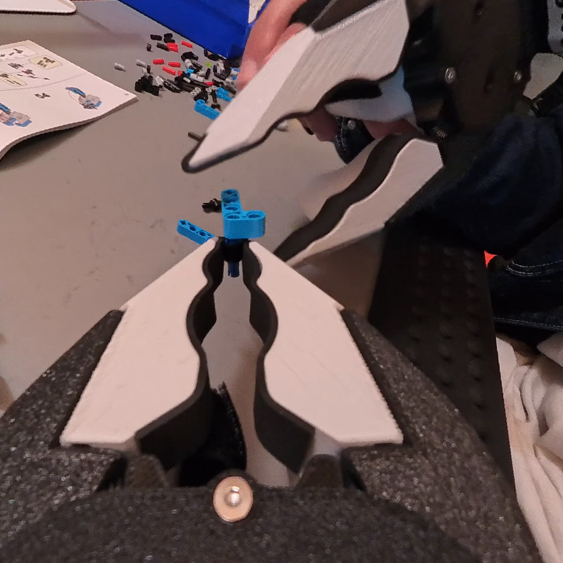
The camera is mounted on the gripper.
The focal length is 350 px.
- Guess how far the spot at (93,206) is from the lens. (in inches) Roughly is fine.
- Somewhere near 9in.
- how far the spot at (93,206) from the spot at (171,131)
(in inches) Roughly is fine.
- Looks like 5in.
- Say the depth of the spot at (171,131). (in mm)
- Somewhere near 326mm.
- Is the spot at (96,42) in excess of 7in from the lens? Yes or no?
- Yes
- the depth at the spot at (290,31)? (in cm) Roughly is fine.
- That's 15cm.
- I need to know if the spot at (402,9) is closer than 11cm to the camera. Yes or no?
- No
